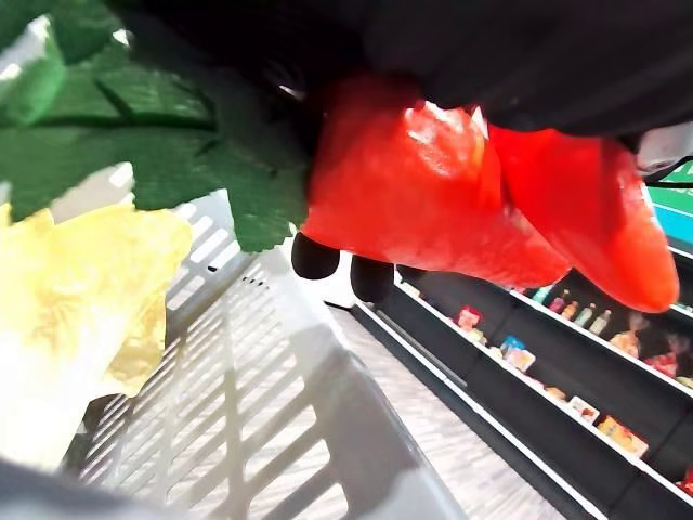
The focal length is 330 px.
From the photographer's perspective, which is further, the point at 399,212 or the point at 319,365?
the point at 319,365

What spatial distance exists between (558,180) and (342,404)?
0.335 ft

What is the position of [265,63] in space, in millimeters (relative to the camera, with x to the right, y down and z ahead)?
(-18, -42, 67)

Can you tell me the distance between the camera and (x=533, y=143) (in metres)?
0.08

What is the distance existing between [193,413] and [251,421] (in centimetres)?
5.5

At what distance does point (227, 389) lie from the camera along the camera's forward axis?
18.0 centimetres

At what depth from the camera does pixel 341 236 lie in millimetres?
87

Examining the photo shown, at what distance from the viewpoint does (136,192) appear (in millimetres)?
66

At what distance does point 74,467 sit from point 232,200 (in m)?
0.25

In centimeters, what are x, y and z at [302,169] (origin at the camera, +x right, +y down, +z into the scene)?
(-1.2, -2.3, 7.5)

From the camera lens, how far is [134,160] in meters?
0.06

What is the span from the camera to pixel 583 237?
8.0 cm

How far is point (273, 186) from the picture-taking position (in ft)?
0.24

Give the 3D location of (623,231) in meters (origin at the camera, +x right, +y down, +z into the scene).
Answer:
(0.061, -0.009, 0.075)

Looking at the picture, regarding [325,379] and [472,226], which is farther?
[325,379]

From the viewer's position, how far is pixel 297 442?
0.13m

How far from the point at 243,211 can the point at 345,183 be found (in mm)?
26

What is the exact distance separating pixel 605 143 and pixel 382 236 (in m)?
0.05

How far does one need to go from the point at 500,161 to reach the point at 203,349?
0.22 meters

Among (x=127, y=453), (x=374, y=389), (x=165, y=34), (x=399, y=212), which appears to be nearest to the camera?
(x=165, y=34)

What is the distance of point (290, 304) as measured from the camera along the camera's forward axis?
7.92 inches

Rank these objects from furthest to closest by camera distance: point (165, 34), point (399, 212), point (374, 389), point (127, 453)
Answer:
point (127, 453) > point (374, 389) > point (399, 212) > point (165, 34)
